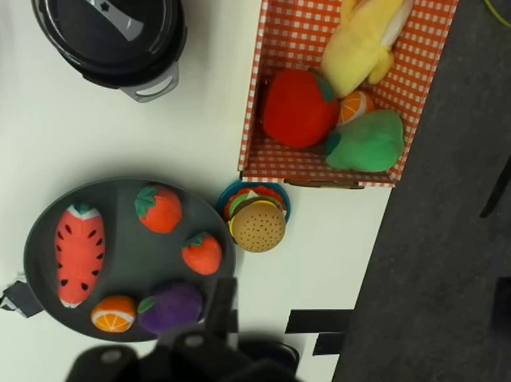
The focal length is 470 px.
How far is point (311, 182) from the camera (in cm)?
48.8
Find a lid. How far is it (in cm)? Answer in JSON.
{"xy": [111, 34], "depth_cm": 39.3}
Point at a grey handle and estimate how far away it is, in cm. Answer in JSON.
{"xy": [171, 74], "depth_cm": 43.3}
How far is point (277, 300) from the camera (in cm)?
70.4
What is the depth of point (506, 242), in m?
1.81
